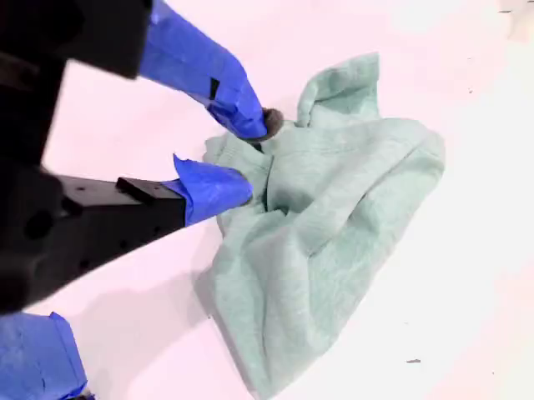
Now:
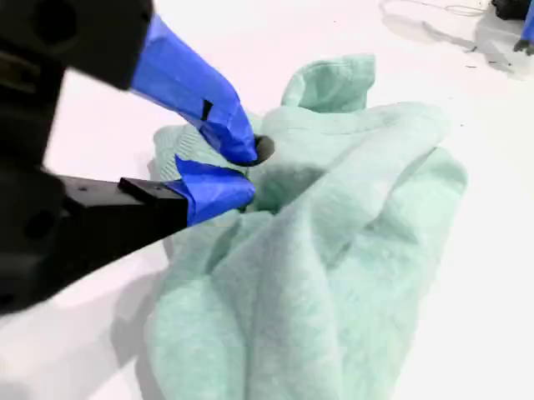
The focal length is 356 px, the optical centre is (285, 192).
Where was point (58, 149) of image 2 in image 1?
[139, 142]
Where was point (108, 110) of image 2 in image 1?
[168, 102]
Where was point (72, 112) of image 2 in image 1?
[142, 107]
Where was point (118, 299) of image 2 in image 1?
[193, 257]
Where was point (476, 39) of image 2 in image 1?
out of view
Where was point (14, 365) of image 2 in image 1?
[142, 295]
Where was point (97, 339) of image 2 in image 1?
[184, 282]
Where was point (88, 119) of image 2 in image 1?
[155, 113]
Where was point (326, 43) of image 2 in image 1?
out of view
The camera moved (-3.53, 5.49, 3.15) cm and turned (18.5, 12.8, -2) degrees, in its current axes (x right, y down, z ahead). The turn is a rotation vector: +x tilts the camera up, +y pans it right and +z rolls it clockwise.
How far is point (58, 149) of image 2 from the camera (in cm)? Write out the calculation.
In image 1: (139, 142)
Lens distortion: too large to triangulate
Depth by eye ≈ 17.5 cm
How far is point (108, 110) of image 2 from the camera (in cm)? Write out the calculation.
In image 1: (168, 102)
Lens distortion: too large to triangulate
Depth by eye ≈ 19.3 cm
